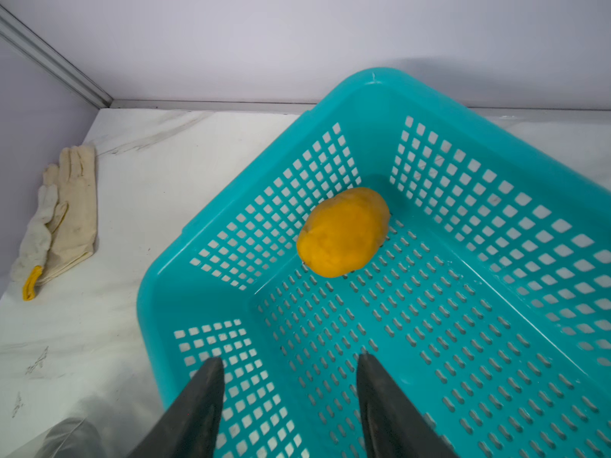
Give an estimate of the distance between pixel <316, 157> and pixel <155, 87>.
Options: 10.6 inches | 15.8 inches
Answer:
15.8 inches
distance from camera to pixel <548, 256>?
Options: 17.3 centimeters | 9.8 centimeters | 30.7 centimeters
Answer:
17.3 centimeters
